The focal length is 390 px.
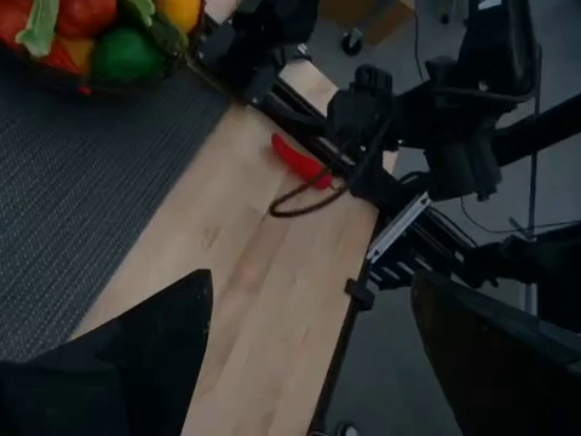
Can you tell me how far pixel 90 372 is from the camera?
2.13 inches

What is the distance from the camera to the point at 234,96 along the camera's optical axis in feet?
2.091

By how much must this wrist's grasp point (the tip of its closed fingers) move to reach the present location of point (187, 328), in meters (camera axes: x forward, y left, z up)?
(-0.026, 0.030, -0.004)

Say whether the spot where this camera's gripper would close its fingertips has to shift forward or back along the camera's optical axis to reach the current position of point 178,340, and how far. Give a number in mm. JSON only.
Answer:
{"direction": "back", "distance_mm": 32}

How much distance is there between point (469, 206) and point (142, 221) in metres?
2.395

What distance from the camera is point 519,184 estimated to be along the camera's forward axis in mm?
2974

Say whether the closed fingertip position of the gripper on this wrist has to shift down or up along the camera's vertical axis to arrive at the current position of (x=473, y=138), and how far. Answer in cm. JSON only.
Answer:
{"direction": "up", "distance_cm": 10.7}

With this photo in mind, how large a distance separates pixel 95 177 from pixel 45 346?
0.660 feet

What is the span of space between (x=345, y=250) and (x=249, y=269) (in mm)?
189

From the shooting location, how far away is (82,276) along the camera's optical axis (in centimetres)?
43.5

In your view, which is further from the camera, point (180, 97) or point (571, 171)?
point (571, 171)

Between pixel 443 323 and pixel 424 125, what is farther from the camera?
pixel 424 125

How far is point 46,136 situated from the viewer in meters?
0.459

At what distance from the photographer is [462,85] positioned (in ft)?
1.279

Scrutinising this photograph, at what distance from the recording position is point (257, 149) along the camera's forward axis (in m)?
0.631

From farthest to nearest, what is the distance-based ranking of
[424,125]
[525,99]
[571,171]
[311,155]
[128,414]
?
[571,171], [311,155], [424,125], [525,99], [128,414]

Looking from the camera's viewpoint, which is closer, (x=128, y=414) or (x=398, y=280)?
(x=128, y=414)

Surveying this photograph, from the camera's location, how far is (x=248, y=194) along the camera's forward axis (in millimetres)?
595

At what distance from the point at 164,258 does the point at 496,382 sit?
18.27 inches

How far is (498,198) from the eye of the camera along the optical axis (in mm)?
2733

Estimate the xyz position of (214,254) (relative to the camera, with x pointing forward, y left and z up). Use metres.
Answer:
(0.533, 0.103, -0.050)

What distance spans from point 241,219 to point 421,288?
1.585 ft

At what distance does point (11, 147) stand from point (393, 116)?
1.441 ft

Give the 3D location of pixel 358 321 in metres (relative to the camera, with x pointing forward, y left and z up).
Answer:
(0.642, -0.111, -0.169)

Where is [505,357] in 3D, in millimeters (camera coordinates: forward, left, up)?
(71, -39, -25)

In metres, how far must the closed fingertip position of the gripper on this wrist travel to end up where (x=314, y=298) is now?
0.502

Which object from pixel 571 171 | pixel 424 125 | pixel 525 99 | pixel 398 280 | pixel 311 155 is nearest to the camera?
pixel 525 99
